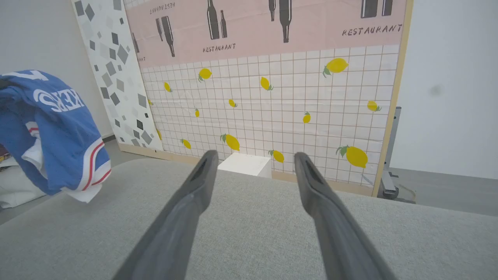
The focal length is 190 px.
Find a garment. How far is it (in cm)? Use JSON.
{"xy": [58, 132], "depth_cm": 29.7}
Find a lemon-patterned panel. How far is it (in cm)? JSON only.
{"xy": [272, 109], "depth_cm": 85.4}
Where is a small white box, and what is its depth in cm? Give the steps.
Pixel: (245, 163)
Endpoints: (223, 160), (271, 167)
Span in pixels = sqrt((271 - 223)^2 + (167 - 160)^2) = 49 px
True span ≈ 24.0 cm
Distance = focal length * true span / span in pixels = 190 * 24.0 / 49 = 93.1 cm
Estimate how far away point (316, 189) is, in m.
0.08
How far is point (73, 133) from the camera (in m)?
0.31
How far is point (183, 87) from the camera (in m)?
1.02
